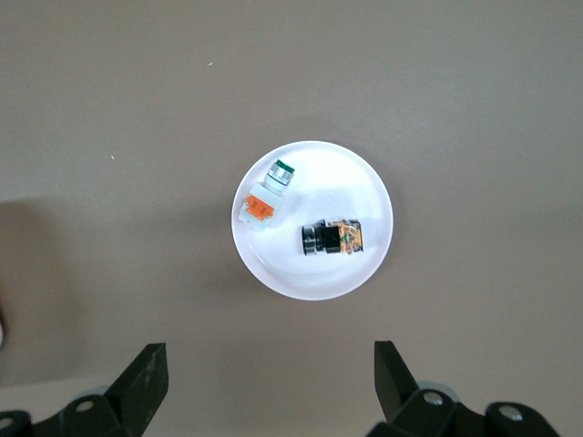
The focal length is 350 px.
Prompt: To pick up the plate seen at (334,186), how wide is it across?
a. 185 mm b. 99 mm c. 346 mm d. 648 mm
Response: a

